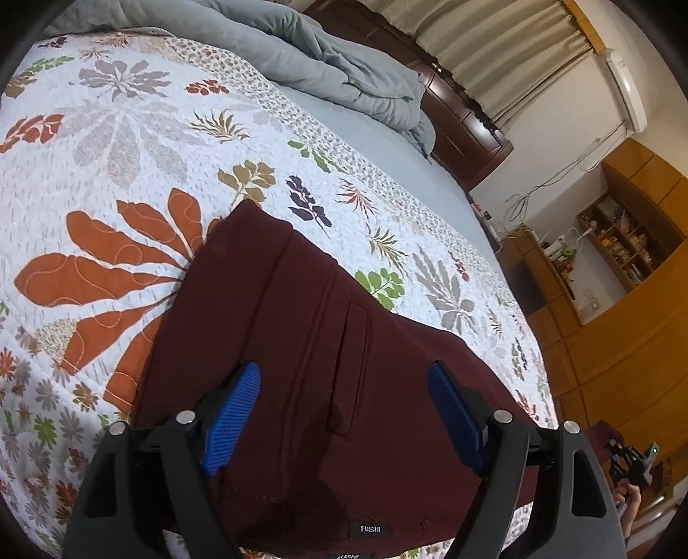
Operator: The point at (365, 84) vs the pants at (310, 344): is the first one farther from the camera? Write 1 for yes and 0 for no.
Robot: 1
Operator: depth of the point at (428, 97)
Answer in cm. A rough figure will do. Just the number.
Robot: 138
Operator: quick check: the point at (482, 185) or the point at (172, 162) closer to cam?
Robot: point at (172, 162)
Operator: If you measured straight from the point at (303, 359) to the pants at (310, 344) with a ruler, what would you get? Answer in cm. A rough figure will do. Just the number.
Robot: 1
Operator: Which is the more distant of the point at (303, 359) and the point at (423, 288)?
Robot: point at (423, 288)
